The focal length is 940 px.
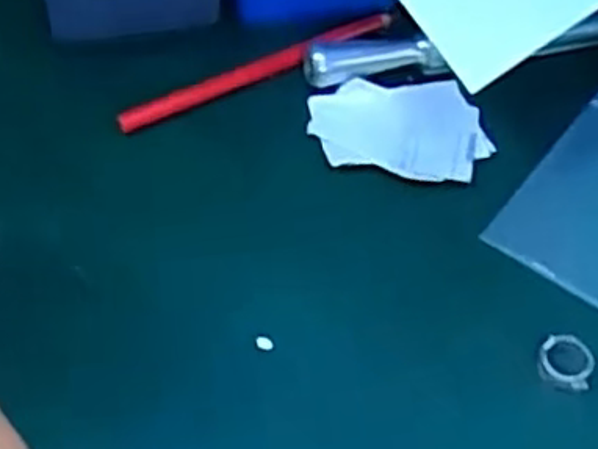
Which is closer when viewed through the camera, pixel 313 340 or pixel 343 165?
pixel 313 340

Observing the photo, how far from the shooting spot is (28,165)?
0.442m

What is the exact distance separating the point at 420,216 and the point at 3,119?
0.668ft

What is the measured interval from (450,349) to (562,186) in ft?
0.347

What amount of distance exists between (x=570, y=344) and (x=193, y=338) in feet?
0.508

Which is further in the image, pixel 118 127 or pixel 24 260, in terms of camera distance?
pixel 118 127

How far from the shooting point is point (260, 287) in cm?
41.2

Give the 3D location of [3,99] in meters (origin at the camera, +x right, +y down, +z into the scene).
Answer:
(-0.144, -0.061, 0.454)

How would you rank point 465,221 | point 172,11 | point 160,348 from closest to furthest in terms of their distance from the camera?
point 160,348 < point 465,221 < point 172,11

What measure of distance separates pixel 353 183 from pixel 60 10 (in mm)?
171

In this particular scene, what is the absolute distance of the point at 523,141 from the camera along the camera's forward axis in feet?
1.559

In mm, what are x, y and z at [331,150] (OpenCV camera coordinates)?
(15, -35, 456)

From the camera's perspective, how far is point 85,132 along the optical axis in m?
0.456

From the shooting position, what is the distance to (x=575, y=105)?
0.492m

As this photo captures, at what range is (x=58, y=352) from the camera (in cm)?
39.2

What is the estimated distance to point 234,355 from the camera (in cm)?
39.2

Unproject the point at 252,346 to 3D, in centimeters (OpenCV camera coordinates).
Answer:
(-1.9, 5.1, 39.3)

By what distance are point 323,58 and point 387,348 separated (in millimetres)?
155

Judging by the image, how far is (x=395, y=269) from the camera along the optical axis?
1.386 ft

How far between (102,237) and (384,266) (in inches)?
4.99

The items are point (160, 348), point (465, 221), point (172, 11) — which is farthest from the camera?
point (172, 11)

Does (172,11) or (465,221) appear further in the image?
(172,11)

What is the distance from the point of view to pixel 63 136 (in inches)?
17.79
